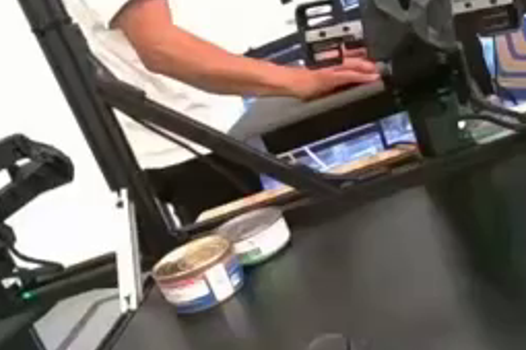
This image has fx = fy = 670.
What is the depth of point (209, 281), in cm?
63.5
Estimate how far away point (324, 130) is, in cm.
111.4
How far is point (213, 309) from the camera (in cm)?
63.4
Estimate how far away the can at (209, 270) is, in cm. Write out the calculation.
True size ~ 7.7 cm
Edges: (164, 293), (236, 257)
Size in the image = sqrt((236 - 164)**2 + (293 - 257)**2) = 80 px
Depth = focal length * true size / size in the image = 670 * 7.7 / 80 = 64.5 cm
